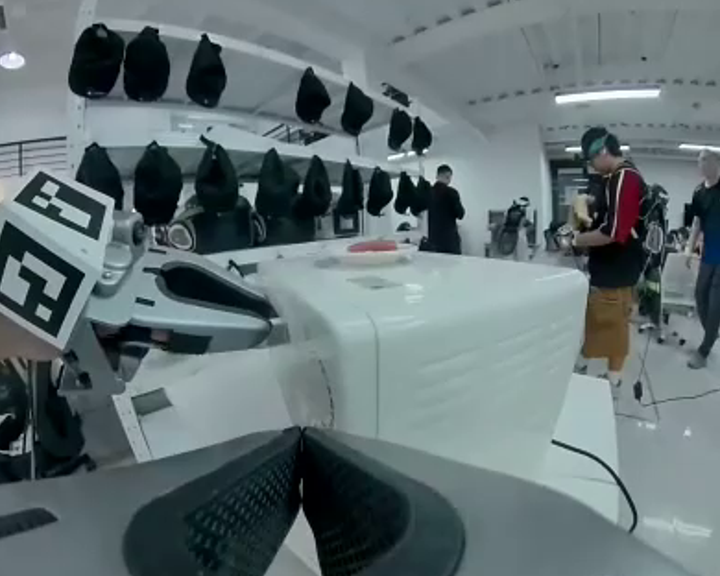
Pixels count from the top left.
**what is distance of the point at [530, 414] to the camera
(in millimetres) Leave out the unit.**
226

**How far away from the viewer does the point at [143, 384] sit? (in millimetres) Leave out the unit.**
717

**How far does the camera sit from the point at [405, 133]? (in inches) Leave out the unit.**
66.0

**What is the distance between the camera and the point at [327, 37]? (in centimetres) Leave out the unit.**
186.2

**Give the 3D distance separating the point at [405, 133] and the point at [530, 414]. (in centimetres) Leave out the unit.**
182.0

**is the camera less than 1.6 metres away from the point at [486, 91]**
no

